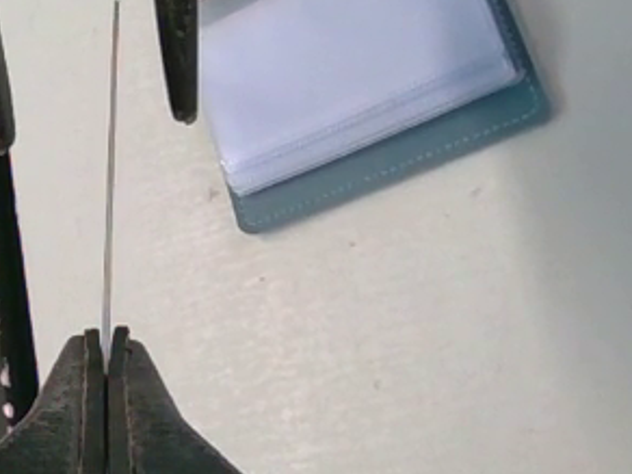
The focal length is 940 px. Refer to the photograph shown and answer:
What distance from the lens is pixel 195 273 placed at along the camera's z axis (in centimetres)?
33.4

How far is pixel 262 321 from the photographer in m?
0.32

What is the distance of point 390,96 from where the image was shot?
0.999 ft

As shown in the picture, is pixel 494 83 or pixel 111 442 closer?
pixel 111 442

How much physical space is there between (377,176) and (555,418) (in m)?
0.09

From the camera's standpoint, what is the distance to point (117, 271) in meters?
0.34

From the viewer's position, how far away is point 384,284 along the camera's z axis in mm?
309

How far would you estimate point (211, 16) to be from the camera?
331 millimetres

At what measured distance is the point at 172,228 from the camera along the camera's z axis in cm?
33.9

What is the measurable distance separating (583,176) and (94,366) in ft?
0.66

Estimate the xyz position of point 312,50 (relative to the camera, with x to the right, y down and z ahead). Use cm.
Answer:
(-0.2, -6.1, 31.6)

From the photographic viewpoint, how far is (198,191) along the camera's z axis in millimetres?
337

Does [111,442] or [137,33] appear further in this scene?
[137,33]

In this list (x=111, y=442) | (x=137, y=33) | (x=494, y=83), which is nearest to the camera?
(x=111, y=442)

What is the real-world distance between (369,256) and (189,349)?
0.07 metres

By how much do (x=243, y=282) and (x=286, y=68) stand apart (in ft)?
0.24

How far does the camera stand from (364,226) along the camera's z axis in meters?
0.31

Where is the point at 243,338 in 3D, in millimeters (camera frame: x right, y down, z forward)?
(-26, 35, 324)

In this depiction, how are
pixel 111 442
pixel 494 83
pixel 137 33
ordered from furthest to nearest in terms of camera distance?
pixel 137 33 > pixel 494 83 > pixel 111 442

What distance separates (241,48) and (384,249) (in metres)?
0.08

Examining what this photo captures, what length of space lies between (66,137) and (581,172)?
18.8 centimetres

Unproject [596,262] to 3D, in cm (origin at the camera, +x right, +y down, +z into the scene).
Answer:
(7.8, 0.8, 28.9)
